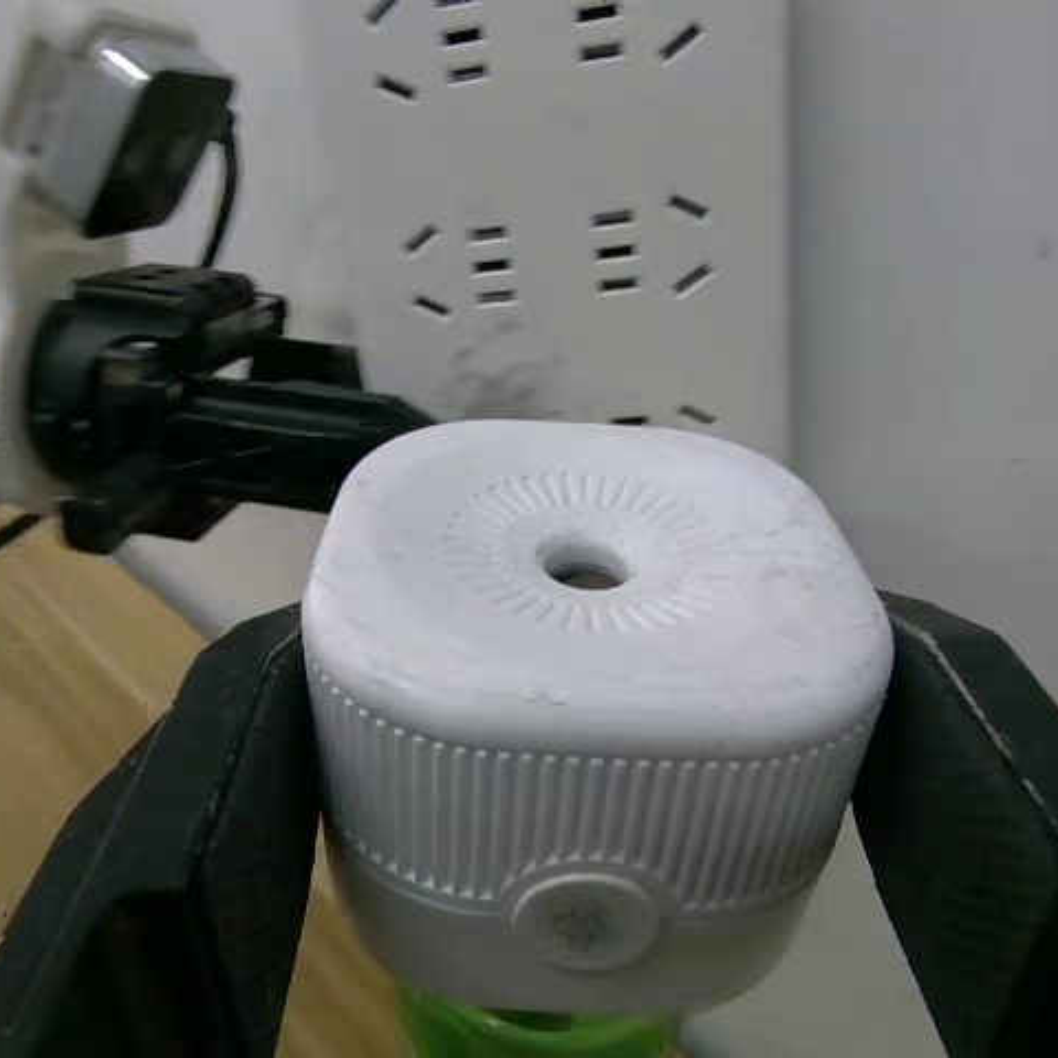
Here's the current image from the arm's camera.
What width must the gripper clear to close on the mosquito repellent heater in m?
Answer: 0.049
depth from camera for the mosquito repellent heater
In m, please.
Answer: 0.071
